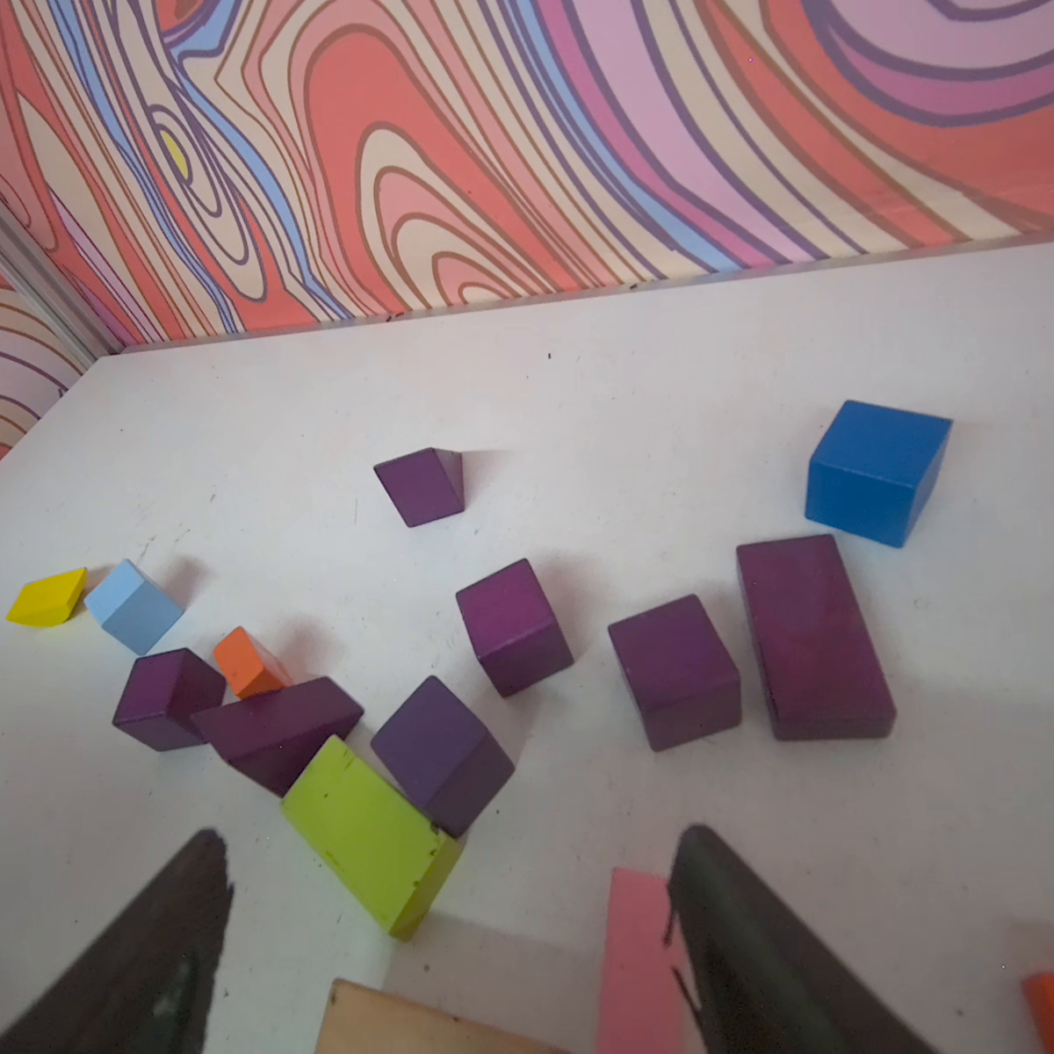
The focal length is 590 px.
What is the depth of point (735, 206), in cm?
32.9
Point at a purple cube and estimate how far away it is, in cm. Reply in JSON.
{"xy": [442, 752], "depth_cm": 18.5}
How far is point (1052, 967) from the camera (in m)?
0.132
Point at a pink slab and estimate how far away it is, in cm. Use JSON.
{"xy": [637, 957], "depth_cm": 13.7}
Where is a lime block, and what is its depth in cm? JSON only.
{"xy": [371, 835], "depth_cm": 19.4}
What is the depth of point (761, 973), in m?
0.071
